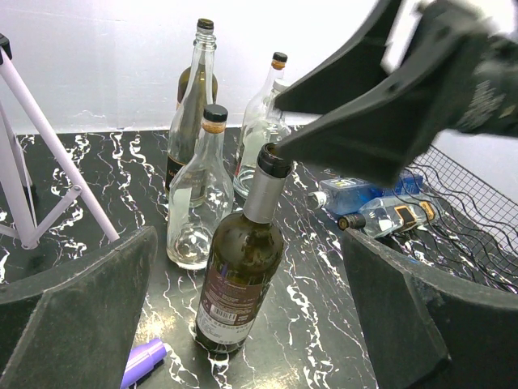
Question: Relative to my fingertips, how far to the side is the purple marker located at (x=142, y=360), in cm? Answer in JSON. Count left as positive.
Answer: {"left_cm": 12.4}

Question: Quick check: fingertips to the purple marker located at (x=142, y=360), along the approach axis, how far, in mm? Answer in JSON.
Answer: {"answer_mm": 5}

